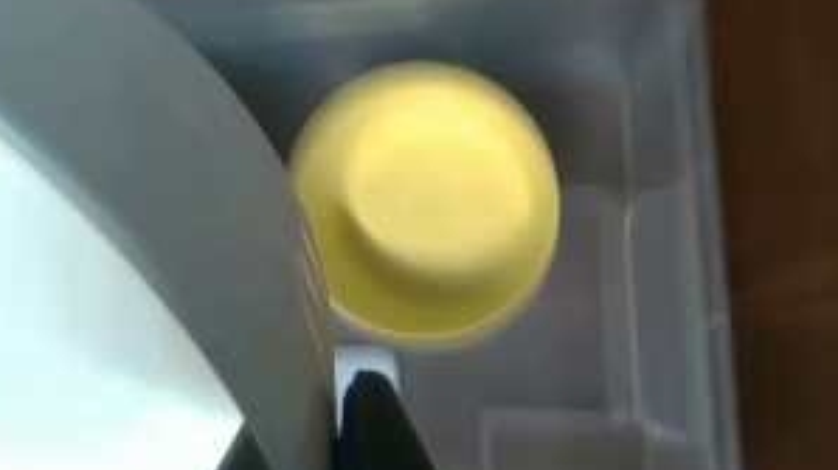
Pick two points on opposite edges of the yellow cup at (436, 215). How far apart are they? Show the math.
Actual size: about 13.3 cm
Endpoints: (390, 68), (476, 339)
Apparent size = sqrt((476 - 390)^2 + (339 - 68)^2) = 284 px
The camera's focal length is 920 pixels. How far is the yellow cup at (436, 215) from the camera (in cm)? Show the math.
Distance = focal length * actual size / apparent size = 920 * 13.3 / 284 = 43.1 cm
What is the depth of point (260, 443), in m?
0.073
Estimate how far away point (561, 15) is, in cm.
45.4
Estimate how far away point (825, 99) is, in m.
0.416
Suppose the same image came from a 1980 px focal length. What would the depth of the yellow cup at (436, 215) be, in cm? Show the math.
Distance = focal length * actual size / apparent size = 1980 * 13.3 / 284 = 92.7 cm
